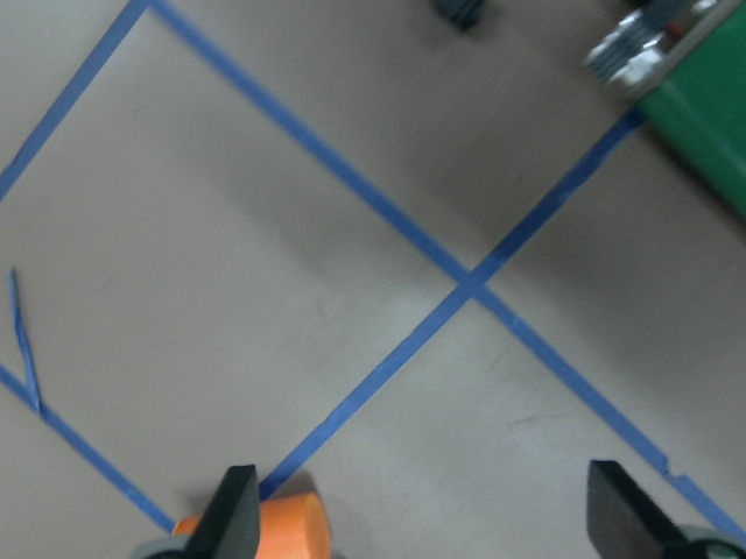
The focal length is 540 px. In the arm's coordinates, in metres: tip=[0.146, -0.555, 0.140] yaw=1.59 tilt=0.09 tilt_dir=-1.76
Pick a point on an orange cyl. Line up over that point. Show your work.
Orange cyl: at (294, 526)
Where the gripper would land: (423, 356)
Error right in the picture ≈ -0.069 m
Error up in the picture ≈ -0.086 m
Picture right, in the arm's axes = (cos(yaw), sin(yaw)) = (cos(1.59), sin(1.59)) = (-0.019, 1.000)
Picture up, in the arm's axes = (-sin(yaw), cos(yaw)) = (-1.000, -0.019)
Move = error right * picture right + error up * picture up = -0.069 * (-0.019, 1.000) + (-0.086) * (-1.000, -0.019) = (0.087, -0.067) m
Target = tip + move = (0.146, -0.555) + (0.087, -0.067) = (0.233, -0.622) m
Length of the move = sqrt(0.087^2 + (-0.067)^2) = 0.110 m
Already lined up (within 0.02 m)? 0.110 >= 0.02, so no
